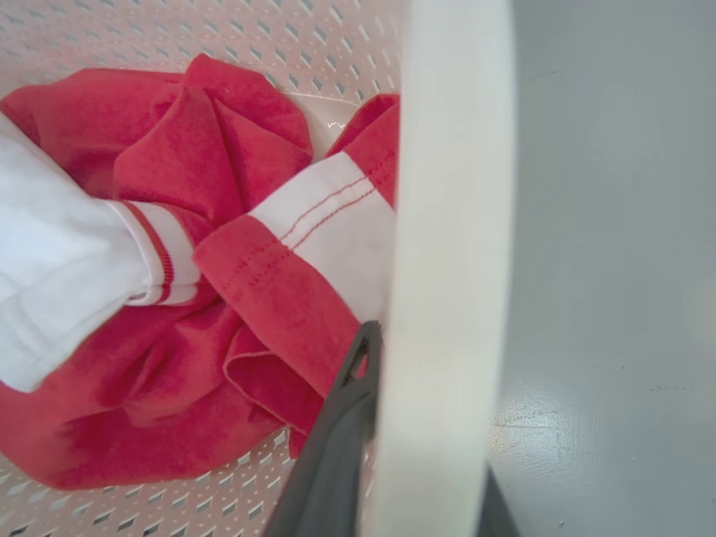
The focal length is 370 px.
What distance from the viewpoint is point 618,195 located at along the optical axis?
0.144m

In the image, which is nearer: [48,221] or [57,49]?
[48,221]

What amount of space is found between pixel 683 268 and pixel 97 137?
0.245 m

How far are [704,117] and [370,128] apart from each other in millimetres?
138

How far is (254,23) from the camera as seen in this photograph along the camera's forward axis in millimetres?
131

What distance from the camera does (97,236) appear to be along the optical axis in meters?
0.111

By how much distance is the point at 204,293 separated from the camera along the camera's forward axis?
0.412 ft

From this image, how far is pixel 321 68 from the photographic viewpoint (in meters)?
0.140

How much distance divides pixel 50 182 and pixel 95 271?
3.6cm

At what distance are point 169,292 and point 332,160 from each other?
0.065 metres

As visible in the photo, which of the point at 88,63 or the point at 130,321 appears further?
the point at 88,63

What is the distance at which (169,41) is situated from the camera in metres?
0.151

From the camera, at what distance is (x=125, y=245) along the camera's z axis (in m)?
0.112

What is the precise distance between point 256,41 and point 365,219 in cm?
9.0

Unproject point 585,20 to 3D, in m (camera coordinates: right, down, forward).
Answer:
(0.095, -0.104, 0.143)

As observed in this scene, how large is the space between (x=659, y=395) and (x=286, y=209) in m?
0.168

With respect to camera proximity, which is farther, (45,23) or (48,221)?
(45,23)

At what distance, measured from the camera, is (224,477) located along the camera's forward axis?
0.163 m

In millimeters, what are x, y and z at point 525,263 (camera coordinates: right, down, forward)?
(73, -2, 155)

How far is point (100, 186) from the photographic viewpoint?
0.152 metres

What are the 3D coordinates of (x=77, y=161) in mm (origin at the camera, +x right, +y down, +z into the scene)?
(-113, -43, 153)
